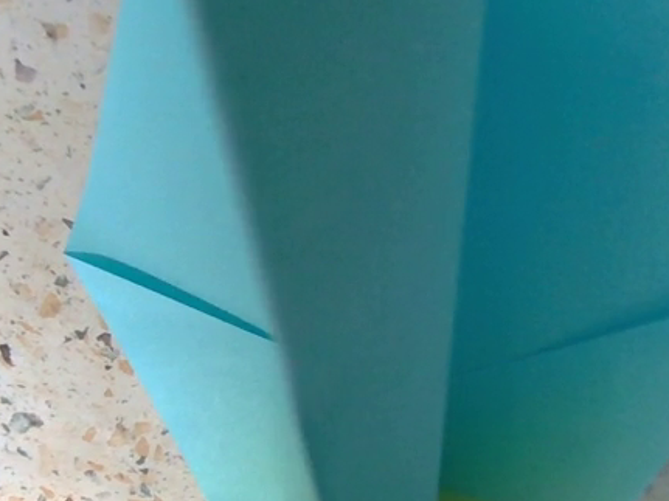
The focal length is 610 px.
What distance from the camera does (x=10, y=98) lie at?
89 millimetres

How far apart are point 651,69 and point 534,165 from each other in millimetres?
17

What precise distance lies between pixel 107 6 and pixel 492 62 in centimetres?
5.0

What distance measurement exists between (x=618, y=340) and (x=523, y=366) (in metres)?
0.013

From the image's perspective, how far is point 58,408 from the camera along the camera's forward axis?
0.100 meters

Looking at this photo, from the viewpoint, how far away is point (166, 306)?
0.090 metres

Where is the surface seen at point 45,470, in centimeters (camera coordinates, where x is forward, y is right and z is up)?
(10.3, -4.8, -3.7)

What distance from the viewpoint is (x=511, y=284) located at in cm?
7.8

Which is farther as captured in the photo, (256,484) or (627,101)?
(256,484)

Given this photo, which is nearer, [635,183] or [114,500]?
[635,183]

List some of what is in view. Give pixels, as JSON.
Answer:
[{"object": "plane", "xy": [436, 224]}]

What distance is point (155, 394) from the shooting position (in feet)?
0.310

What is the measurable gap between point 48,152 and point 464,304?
6.1 centimetres

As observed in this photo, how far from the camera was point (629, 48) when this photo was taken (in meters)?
0.069

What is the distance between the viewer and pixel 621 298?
0.075 metres

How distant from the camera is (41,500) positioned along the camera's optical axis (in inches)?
4.14

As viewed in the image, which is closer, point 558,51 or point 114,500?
point 558,51

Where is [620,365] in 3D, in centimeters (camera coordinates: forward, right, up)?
(7.7, 3.8, -1.5)
